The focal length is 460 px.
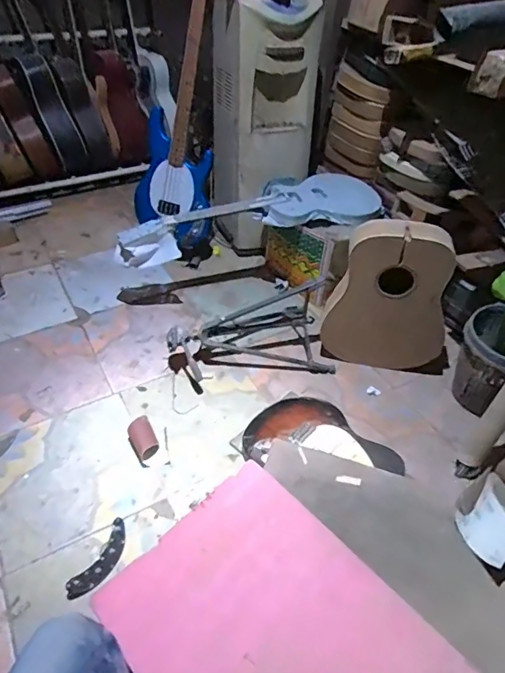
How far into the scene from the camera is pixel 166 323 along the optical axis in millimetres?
1762

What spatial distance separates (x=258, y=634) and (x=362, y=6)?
174.7 cm

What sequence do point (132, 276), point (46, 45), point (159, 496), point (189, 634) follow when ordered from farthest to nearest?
point (46, 45) > point (132, 276) > point (159, 496) > point (189, 634)

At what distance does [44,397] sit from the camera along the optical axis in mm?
1463

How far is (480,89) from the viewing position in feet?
3.63

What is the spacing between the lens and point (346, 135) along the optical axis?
1.87 meters

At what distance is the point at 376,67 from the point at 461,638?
5.681ft

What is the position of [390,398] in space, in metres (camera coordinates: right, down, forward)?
(0.445, 0.200, 1.499)

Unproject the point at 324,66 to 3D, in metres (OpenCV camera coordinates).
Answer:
(0.279, -1.043, 1.794)

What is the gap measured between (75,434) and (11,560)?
0.36 m

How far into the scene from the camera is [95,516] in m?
1.19

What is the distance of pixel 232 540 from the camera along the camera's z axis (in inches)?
29.45

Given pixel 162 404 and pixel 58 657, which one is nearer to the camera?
pixel 58 657

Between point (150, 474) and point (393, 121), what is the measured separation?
1.47 meters

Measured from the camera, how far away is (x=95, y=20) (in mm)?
2061

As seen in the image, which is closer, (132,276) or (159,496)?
(159,496)

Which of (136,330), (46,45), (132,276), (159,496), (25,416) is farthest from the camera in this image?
(46,45)

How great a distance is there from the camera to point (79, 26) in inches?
81.44

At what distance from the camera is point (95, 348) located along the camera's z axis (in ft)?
5.29

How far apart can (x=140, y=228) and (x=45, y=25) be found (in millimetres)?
1138

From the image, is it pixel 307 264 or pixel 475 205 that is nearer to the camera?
pixel 475 205

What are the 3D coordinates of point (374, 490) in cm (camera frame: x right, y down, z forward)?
(21.2, 26.8, 80.8)

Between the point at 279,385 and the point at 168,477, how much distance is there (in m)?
0.45
